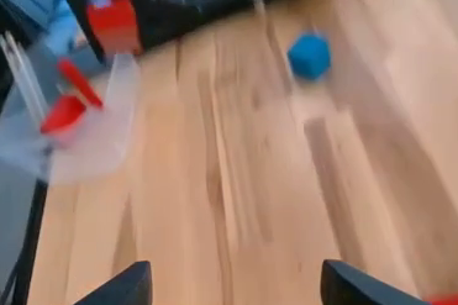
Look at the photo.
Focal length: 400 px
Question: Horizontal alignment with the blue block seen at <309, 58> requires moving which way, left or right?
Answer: Easy: right.

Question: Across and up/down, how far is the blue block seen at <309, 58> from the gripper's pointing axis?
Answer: It's 3.6 in to the right and 2.2 in up in the gripper's frame.

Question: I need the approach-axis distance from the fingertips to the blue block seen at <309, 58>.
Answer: It's 12.6 in.

